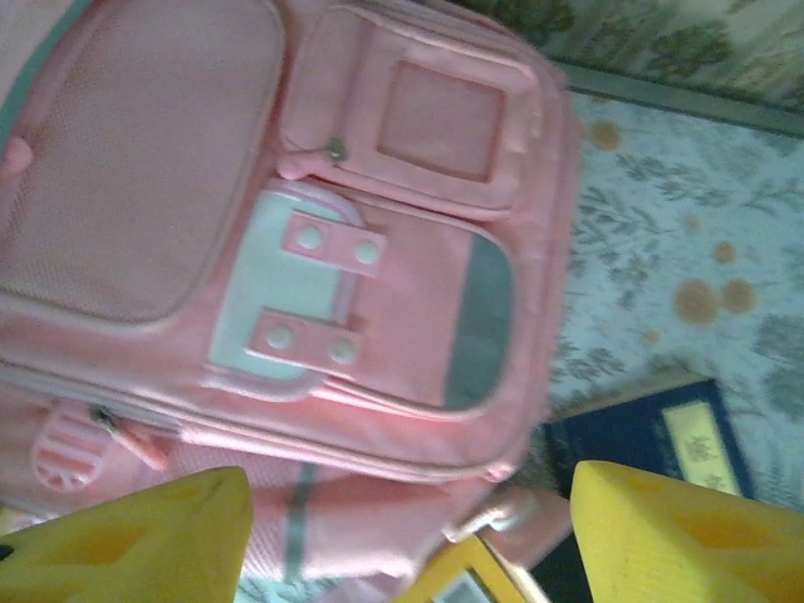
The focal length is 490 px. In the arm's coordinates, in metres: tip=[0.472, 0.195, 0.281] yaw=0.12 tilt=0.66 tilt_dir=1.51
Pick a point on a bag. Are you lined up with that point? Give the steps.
Bag: pixel (285, 214)
Going straight down, the gripper lands at: (363, 437)
Error right in the image ~ -0.042 m
Error up in the image ~ 0.117 m
Image right, in the arm's axes = (cos(yaw), sin(yaw)) = (cos(0.12), sin(0.12)) = (0.993, 0.120)
Image up, in the arm's axes = (-sin(yaw), cos(yaw)) = (-0.120, 0.993)
Move = error right * image right + error up * image up = -0.042 * (0.993, 0.120) + 0.117 * (-0.120, 0.993) = (-0.056, 0.111) m
Goal = tip + move = (0.472, 0.195) + (-0.056, 0.111) = (0.416, 0.306) m
Distance to move = sqrt((-0.056)**2 + 0.111**2) = 0.124 m
Lined up (within 0.02 m)? 0.124 >= 0.02, so no
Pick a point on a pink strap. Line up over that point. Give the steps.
Pink strap: pixel (336, 244)
Going straight down, the gripper lands at: (363, 437)
Error right in the image ~ -0.016 m
Error up in the image ~ 0.101 m
Image right, in the arm's axes = (cos(yaw), sin(yaw)) = (cos(0.12), sin(0.12)) = (0.993, 0.120)
Image up, in the arm's axes = (-sin(yaw), cos(yaw)) = (-0.120, 0.993)
Move = error right * image right + error up * image up = -0.016 * (0.993, 0.120) + 0.101 * (-0.120, 0.993) = (-0.028, 0.098) m
Goal = tip + move = (0.472, 0.195) + (-0.028, 0.098) = (0.444, 0.293) m
Distance to move = sqrt((-0.028)**2 + 0.098**2) = 0.102 m
Lined up already (within 0.02 m)? 0.102 >= 0.02, so no
